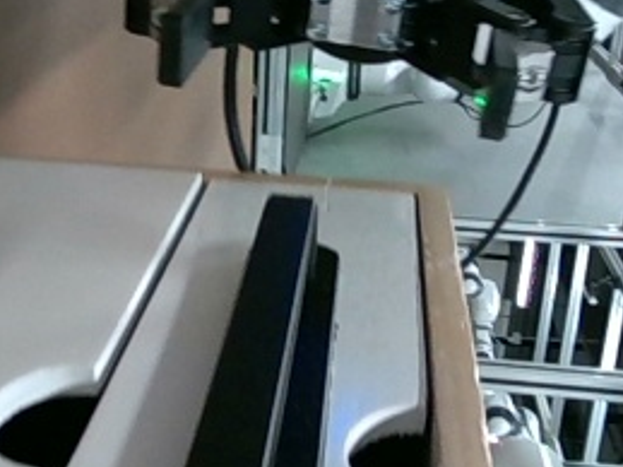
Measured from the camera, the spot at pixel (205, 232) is 12.3 in away.
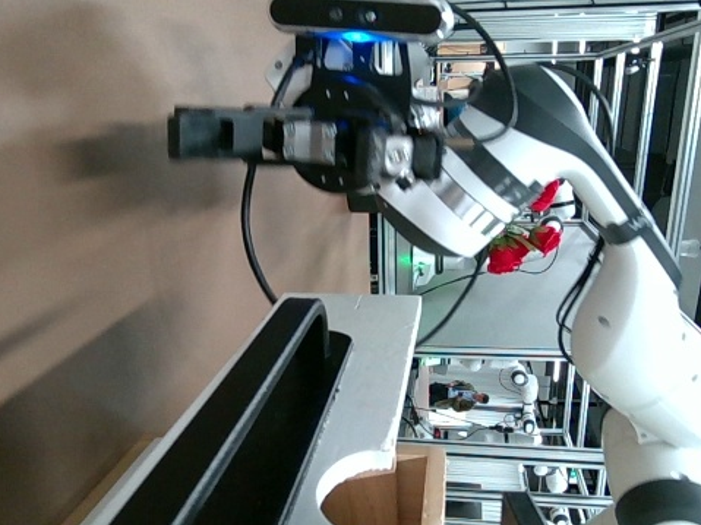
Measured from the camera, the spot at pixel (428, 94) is 13.8 in away.
